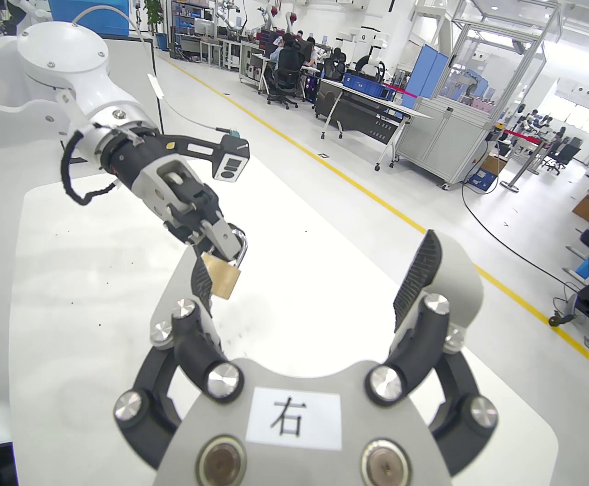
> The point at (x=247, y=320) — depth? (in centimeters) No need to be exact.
34 centimeters
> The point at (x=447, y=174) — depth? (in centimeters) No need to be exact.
285 centimeters
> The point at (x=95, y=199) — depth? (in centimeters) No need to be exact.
49 centimeters
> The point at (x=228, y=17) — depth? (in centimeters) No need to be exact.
484 centimeters
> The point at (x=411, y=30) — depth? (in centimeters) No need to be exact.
541 centimeters
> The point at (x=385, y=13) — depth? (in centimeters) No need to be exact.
515 centimeters
